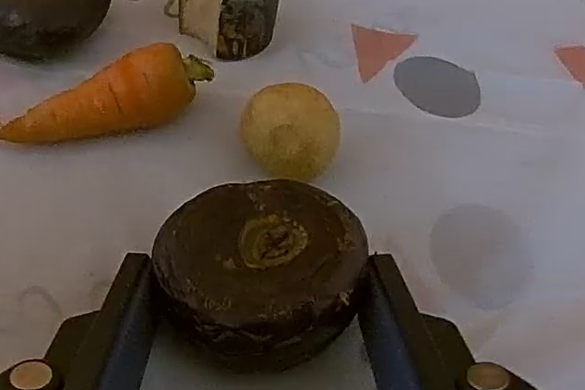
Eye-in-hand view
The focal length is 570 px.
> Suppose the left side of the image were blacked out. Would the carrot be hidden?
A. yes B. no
A
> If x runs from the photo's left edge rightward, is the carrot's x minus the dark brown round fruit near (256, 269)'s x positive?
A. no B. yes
A
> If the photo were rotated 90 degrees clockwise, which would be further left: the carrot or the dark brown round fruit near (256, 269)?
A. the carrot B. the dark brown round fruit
B
